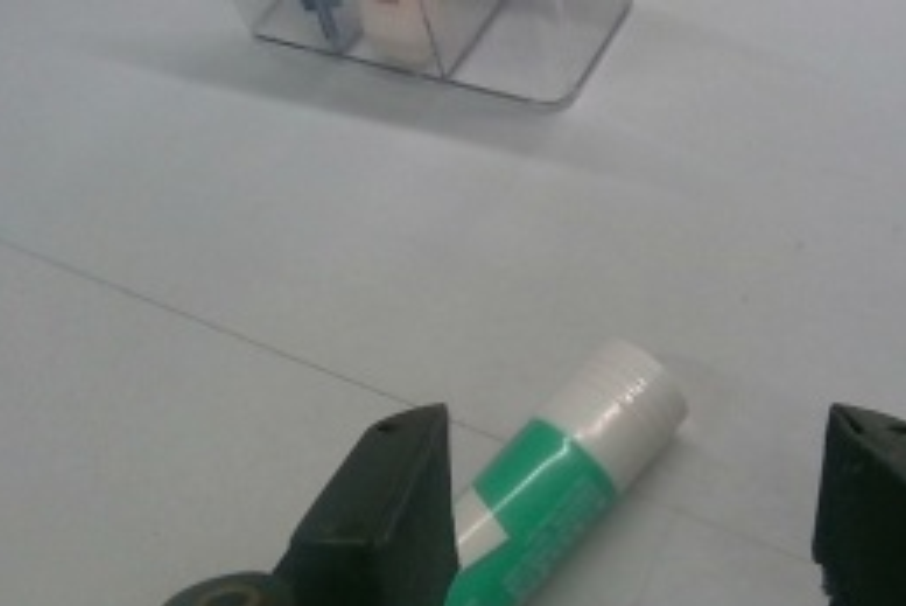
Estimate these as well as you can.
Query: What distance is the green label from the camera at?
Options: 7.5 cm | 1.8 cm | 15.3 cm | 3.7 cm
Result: 15.3 cm
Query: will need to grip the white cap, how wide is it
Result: 2.4 cm.
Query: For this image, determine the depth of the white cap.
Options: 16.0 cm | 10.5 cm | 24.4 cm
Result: 16.0 cm
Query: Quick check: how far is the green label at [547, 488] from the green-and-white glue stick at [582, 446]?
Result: 1.1 cm.
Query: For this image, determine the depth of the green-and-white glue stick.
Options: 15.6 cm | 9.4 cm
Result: 15.6 cm
